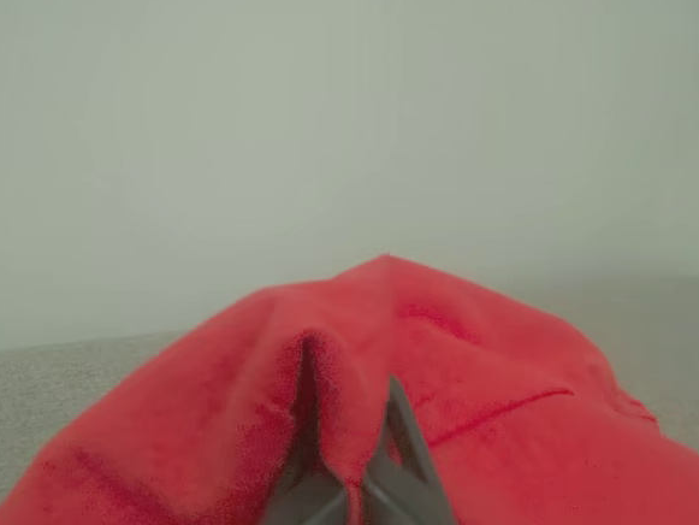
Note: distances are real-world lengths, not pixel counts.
The estimated distance from the spot at (527, 114) to the spot at (456, 21) is 11.4 centimetres.
The estimated distance from the spot at (335, 210) to the spot at (686, 41) is 36.6 centimetres.
The estimated distance from the spot at (18, 326) to the spot at (260, 53) is 25.0 centimetres.
The spot at (527, 114) and the spot at (260, 53) differ in depth, and the closer of them is the spot at (260, 53).
The z-distance from the camera to the spot at (27, 140) is 35.6 centimetres.
The z-distance from the camera to the spot at (686, 41) is 56.3 centimetres.
From the lens, the spot at (335, 210) is about 48.4 centimetres away.
The camera is separated from the spot at (456, 21) by 44.8 centimetres.
